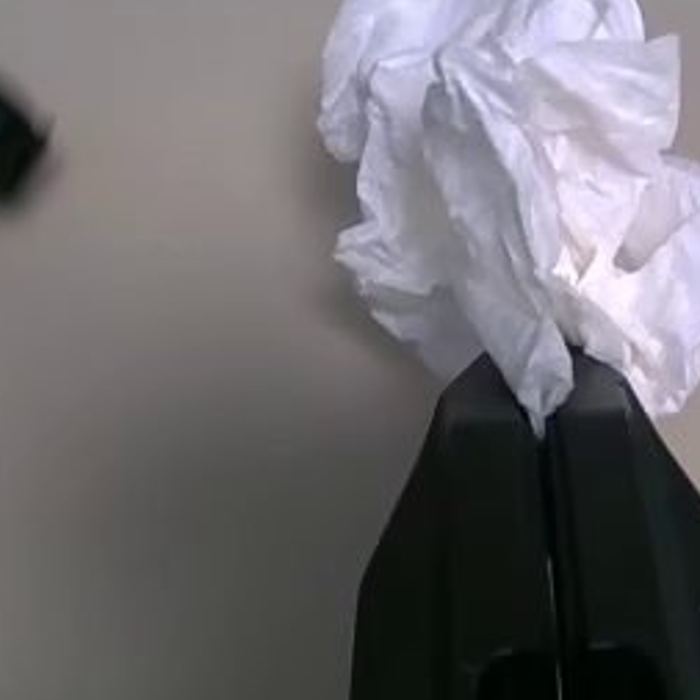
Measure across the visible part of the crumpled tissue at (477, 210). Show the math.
True span ~ 4.4 cm
Endpoints: (358, 289), (678, 77)
Span in the image = sqrt((678 - 358)**2 + (289 - 77)**2) = 384 px
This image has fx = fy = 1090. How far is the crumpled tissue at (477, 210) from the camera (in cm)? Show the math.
Distance from the camera = focal length * true span / span in the image = 1090 * 4.4 / 384 = 12.5 cm
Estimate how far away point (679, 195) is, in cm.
12.2
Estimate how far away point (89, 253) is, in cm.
16.4
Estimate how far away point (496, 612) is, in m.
0.085
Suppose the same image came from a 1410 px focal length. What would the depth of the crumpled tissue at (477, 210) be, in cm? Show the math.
Distance from the camera = focal length * true span / span in the image = 1410 * 4.4 / 384 = 16.2 cm
